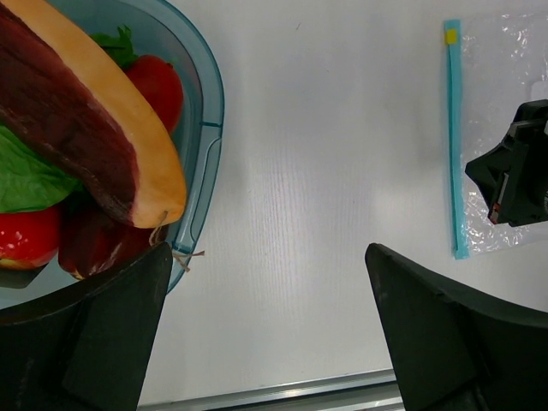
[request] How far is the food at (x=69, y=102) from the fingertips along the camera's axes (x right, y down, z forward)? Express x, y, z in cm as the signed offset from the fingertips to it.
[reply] (-13.5, -9.0, 7.1)
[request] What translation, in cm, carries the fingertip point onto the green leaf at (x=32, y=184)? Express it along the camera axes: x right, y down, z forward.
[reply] (-16.1, -3.5, 7.2)
